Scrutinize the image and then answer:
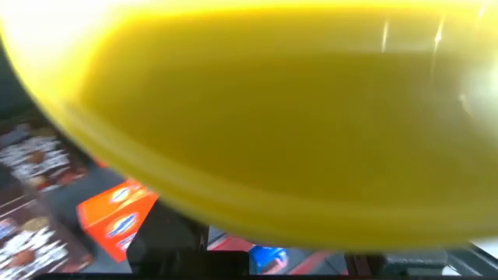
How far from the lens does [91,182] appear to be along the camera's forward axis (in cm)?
46.3

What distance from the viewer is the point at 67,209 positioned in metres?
0.42

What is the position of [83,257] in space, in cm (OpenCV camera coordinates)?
(-22.4, 15.5, 34.2)

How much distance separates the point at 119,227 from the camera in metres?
0.32

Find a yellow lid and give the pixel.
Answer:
(271, 116)

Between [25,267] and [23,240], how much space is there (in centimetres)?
4.6

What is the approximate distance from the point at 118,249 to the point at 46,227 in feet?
0.30

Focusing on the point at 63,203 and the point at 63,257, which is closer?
the point at 63,257

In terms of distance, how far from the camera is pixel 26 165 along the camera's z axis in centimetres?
39.8

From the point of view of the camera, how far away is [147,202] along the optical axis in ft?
1.06

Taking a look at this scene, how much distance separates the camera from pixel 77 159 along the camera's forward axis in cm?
44.6

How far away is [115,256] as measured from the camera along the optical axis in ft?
1.13

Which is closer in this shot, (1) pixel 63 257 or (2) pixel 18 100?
(1) pixel 63 257

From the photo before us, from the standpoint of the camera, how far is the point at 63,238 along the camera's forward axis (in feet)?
1.00

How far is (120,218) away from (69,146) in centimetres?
20.0

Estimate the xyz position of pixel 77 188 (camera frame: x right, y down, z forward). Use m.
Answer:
(-0.308, 0.080, 0.455)
